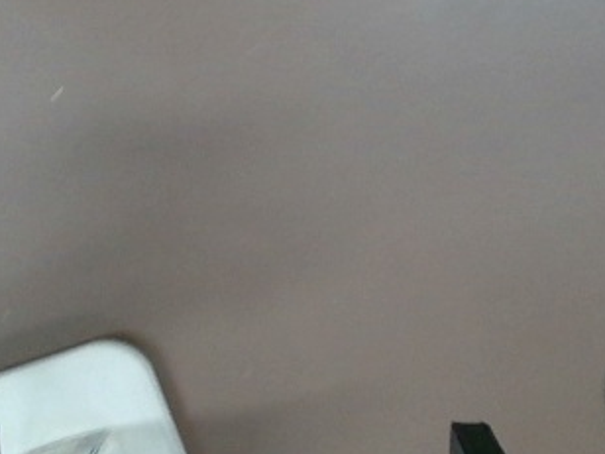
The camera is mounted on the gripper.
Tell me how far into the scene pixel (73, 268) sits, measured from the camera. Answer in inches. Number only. 20.5
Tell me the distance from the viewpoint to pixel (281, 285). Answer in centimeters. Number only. 52.6
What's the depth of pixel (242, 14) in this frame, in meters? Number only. 0.480
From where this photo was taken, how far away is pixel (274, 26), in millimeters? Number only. 482
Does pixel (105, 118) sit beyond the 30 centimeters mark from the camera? yes
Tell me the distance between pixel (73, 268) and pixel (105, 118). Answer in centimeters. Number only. 10.6
